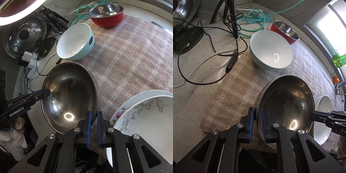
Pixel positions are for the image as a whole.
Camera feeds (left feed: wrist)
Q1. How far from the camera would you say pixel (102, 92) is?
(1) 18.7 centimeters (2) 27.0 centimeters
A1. 1

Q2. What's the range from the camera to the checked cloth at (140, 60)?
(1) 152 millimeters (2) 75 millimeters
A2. 1

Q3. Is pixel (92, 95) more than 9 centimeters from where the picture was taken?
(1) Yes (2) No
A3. 1

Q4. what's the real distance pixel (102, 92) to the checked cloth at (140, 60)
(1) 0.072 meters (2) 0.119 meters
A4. 2

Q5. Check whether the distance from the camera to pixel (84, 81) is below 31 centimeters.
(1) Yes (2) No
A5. 1

